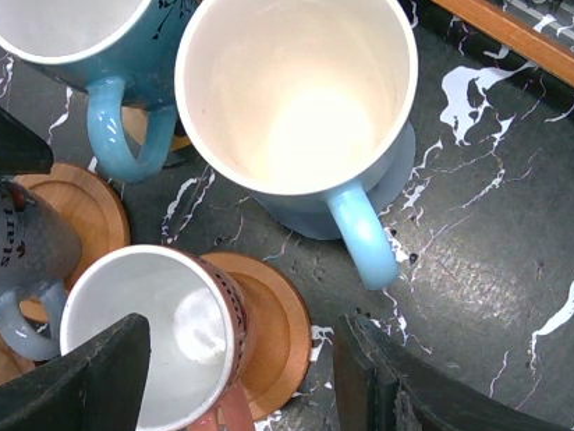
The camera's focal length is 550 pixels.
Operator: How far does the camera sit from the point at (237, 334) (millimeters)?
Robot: around 195 millimetres
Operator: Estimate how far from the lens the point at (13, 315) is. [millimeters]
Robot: around 227 millimetres
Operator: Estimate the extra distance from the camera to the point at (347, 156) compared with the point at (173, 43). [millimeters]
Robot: around 58 millimetres
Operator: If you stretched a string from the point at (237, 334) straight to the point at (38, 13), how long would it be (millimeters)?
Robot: around 162 millimetres
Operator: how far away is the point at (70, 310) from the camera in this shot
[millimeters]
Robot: around 202 millimetres
